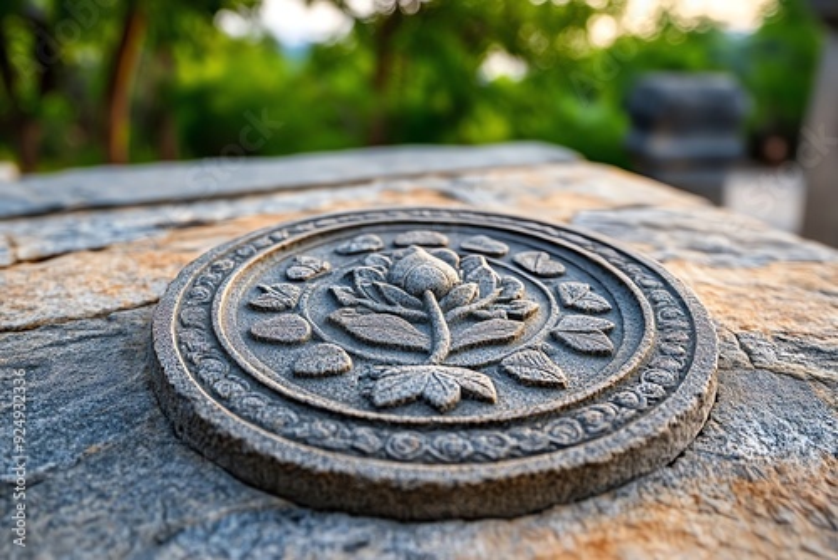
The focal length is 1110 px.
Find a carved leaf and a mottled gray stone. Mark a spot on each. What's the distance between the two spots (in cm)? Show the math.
Carved leaf: pixel (431, 386), depth ≈ 57.1 cm
Mottled gray stone: pixel (431, 364), depth ≈ 59.4 cm
Difference across the image ≈ 0.9 cm
Depth difference = 59.4 - 57.1 = 2.3 cm
Distance = √(difference across the image² + depth difference²) = √(0.9² + 2.3²) = 2.5 cm
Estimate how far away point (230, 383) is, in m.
0.57
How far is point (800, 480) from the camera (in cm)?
55.4
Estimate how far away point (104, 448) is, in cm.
56.3
